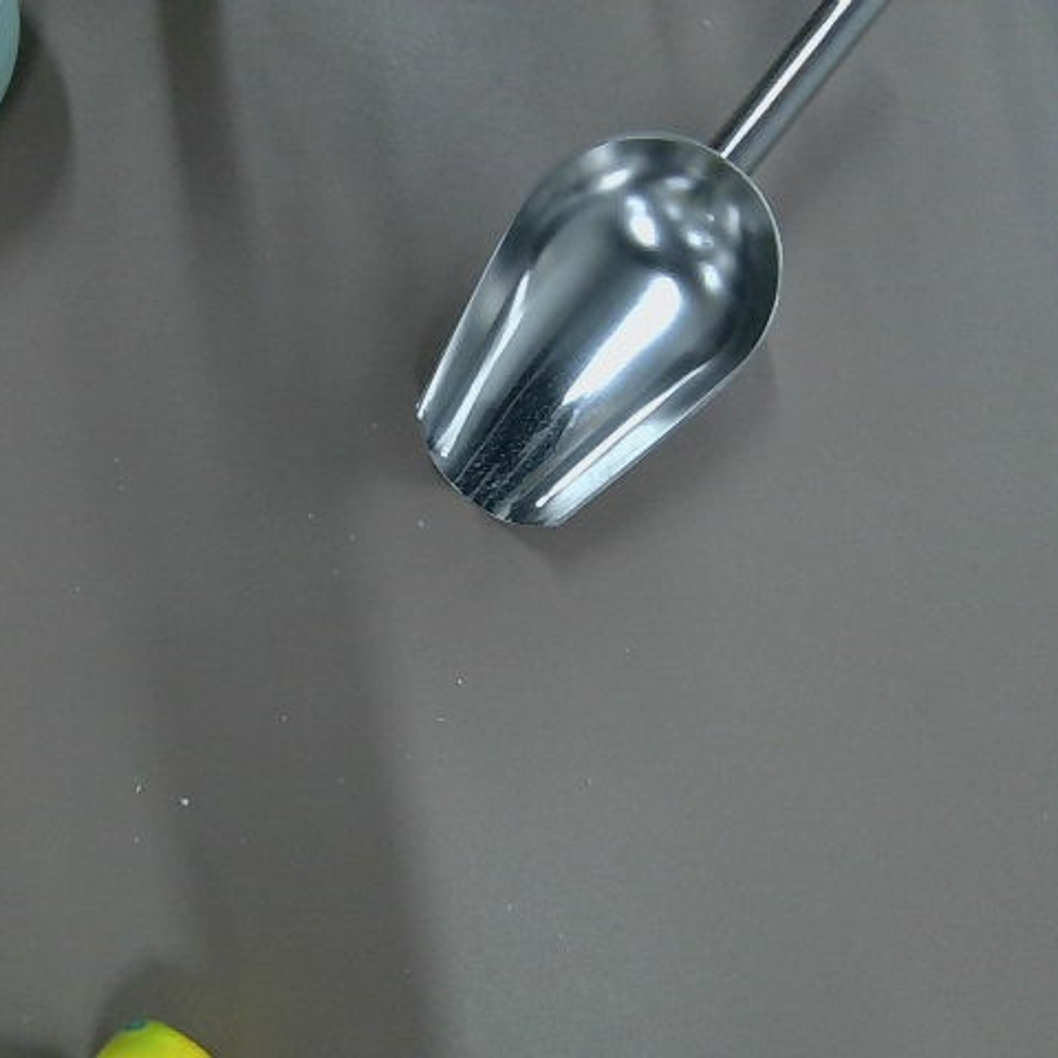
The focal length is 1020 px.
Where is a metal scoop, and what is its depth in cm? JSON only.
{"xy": [622, 298], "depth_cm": 36.7}
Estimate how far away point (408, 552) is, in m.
0.40
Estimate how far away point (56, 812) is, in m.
0.40
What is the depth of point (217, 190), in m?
0.41
